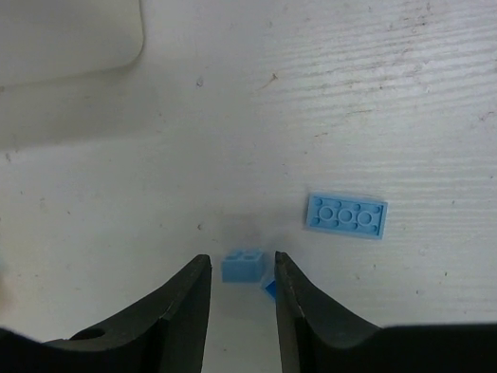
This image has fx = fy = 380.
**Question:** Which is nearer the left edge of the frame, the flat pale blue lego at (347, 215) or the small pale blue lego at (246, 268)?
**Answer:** The small pale blue lego.

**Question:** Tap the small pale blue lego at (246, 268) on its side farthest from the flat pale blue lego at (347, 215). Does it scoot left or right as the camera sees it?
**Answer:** Right.

